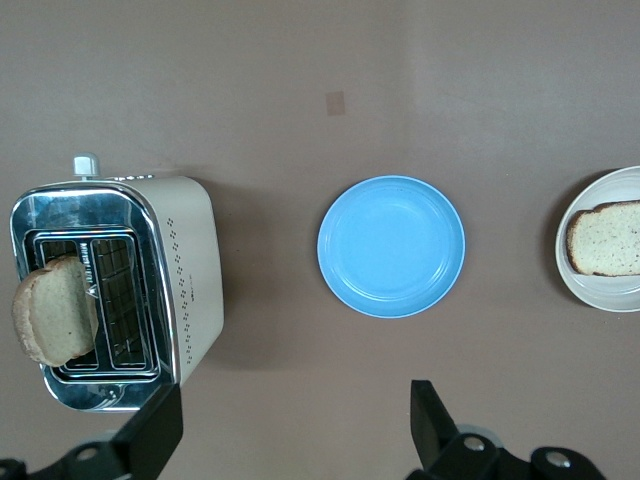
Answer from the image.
Q: The slice or the blue plate at 392,234: which is more compact in the real world?
A: the slice
Q: Using the wrist camera's axes, express the position of the slice at 54,312 relative to the blue plate at 392,234 as left/right, up/down and forward/back distances. Roughly is fine.
A: 36cm left, 8cm down, 16cm back
Q: The location of the slice at 54,312: how do I move the toaster at 141,230 there, using the camera's left/right, up/down and forward/back? Roughly is fine.
A: 9cm left, 8cm down, 0cm forward
